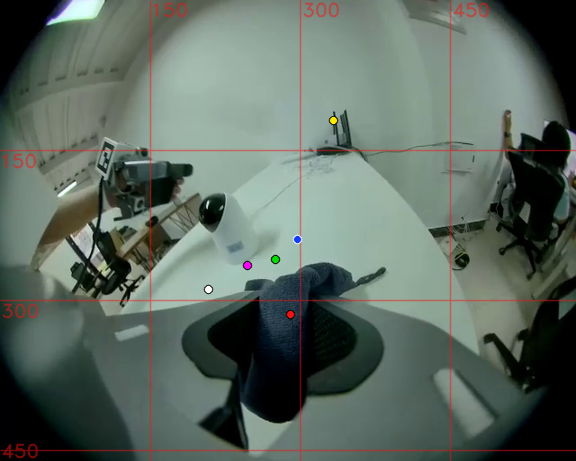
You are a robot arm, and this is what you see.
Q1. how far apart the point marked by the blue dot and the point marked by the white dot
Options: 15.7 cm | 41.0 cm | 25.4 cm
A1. 15.7 cm

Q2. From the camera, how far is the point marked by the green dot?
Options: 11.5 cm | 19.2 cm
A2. 19.2 cm

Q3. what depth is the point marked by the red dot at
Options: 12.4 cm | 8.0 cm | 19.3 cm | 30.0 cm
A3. 8.0 cm

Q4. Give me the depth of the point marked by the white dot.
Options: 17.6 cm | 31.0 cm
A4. 17.6 cm

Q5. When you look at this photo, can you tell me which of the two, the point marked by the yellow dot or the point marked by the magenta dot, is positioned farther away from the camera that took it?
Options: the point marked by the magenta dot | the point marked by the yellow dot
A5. the point marked by the yellow dot

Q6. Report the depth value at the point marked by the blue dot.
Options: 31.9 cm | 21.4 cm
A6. 21.4 cm

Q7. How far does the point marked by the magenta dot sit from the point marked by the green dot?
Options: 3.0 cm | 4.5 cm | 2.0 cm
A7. 4.5 cm

